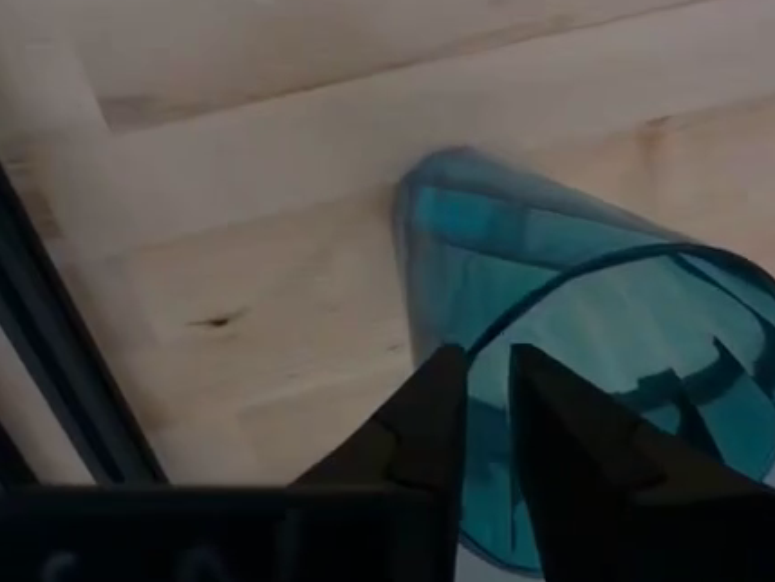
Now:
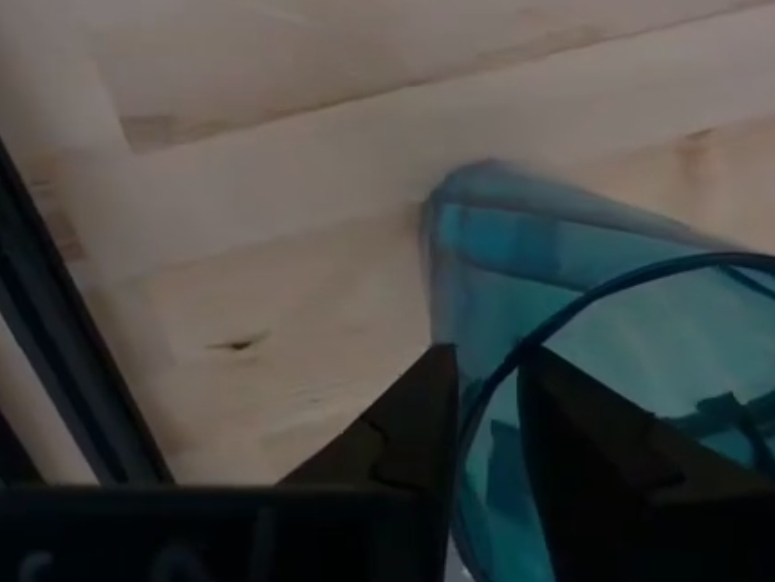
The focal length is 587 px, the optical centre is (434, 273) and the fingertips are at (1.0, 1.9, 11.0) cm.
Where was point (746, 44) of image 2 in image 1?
[705, 35]
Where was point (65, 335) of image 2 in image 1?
[46, 314]
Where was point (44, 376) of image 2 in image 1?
[25, 357]
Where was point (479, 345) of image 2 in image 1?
[453, 320]
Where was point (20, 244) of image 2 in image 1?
out of view
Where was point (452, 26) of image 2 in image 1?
[428, 13]
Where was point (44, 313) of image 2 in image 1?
[24, 293]
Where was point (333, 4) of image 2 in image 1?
out of view
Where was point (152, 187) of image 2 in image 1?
[130, 168]
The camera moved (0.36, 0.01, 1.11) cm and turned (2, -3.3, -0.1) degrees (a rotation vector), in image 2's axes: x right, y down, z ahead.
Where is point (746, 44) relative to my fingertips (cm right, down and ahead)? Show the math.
Match in image 1: (705, 35)
Lens distortion: small
Without the rotation = (705, 35) rotated by (-2, 3.3, 0.1) degrees = (744, 53)
Parallax in y = 53 - 44 = 9 px, too small to triangulate
Estimated depth ≈ 24.6 cm
Right of the camera ≈ 13.3 cm
Down from the camera ≈ -9.7 cm
From the fingertips = (right, down, depth) - fingertips = (13.3, -9.7, 24.6) - (1.0, 1.9, 11.0) = (12.3, -11.6, 13.6) cm
Would the fingertips close on that exact spot? no
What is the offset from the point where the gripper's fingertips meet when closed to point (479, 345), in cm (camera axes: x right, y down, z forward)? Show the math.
Match in image 1: (453, 320)
Lens distortion: small
Without the rotation = (453, 320) rotated by (-2, 3.3, 0.1) degrees = (487, 341)
Parallax in x = 487 - 479 = 8 px, too small to triangulate
Estimated depth ≈ 10.6 cm
Right of the camera = (x - centre x) * depth / focal length = (479 - 434) * 10.6 / 587 = 0.8 cm
Down from the camera = (y - centre y) * depth / focal length = (345 - 273) * 10.6 / 587 = 1.3 cm
From the fingertips = (right, down, depth) - fingertips = (0.8, 1.3, 10.6) - (1.0, 1.9, 11.0) = (-0.2, -0.6, -0.4) cm
Would the fingertips close on that exact spot? yes
